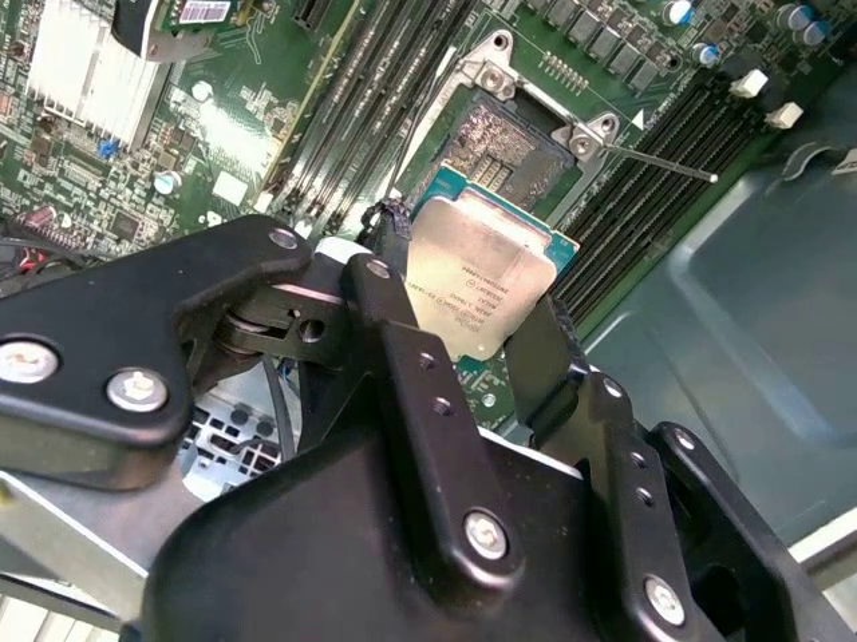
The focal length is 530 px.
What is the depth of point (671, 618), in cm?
6.6
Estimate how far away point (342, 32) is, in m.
0.206
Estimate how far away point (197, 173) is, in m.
0.239
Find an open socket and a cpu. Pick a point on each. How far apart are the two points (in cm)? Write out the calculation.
Open socket: at (516, 139), depth ≈ 22.5 cm
Cpu: at (482, 268), depth ≈ 15.0 cm
Gap across the image ≈ 6.5 cm
Depth gap = 22.5 − 15.0 = 7.5 cm
Distance = √(gap across the image² + depth gap²) = √(6.5² + 7.5²) = 9.9 cm
